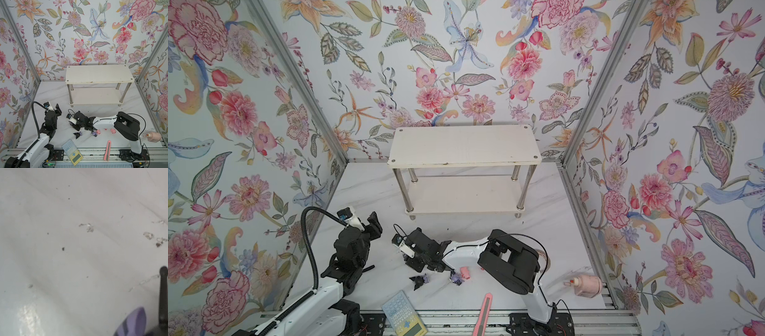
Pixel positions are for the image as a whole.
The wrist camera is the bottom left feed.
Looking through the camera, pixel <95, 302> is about 126 millimeters away.
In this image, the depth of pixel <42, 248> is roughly 139 millimeters.
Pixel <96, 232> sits 133 millimeters from the camera.
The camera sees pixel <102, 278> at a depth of 127 millimeters.
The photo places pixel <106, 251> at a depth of 130 millimeters.
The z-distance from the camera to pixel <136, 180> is 133 millimeters.
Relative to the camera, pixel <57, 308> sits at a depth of 131 millimeters.
